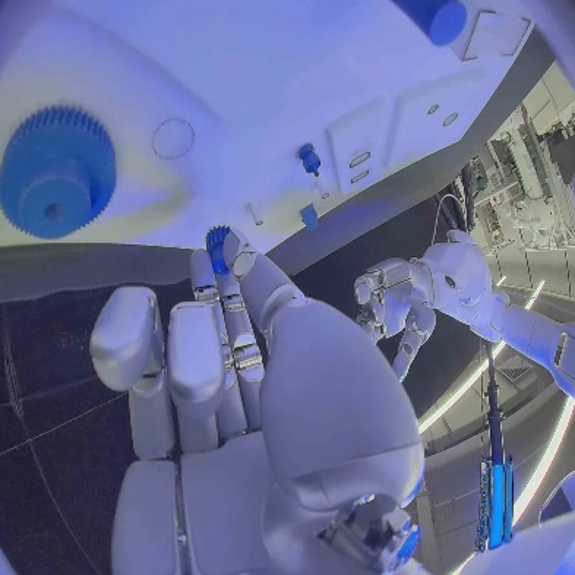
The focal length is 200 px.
(1) From the camera's point of view, which is nearer: the spot at pixel (x=391, y=196) or the spot at pixel (x=135, y=209)?
a. the spot at pixel (x=135, y=209)
b. the spot at pixel (x=391, y=196)
Solution: a
(2) How far away does the spot at pixel (x=411, y=385) sit from the point where this was shot?
a. 56.9 cm
b. 199.9 cm
c. 106.6 cm
Solution: c
(3) distance camera the spot at pixel (x=211, y=107)
a. 8.1 cm
b. 13.0 cm
Solution: a
(4) What's the distance to the spot at pixel (x=126, y=243) from the camera position?
a. 7.2 cm
b. 13.0 cm
Solution: b
(5) What's the camera's distance to the spot at pixel (x=435, y=362)?
a. 224.0 cm
b. 474.0 cm
c. 50.0 cm
d. 105.8 cm
Solution: d
(6) distance camera the spot at pixel (x=419, y=139)
a. 8.4 cm
b. 12.4 cm
c. 18.3 cm
d. 26.9 cm
Solution: c
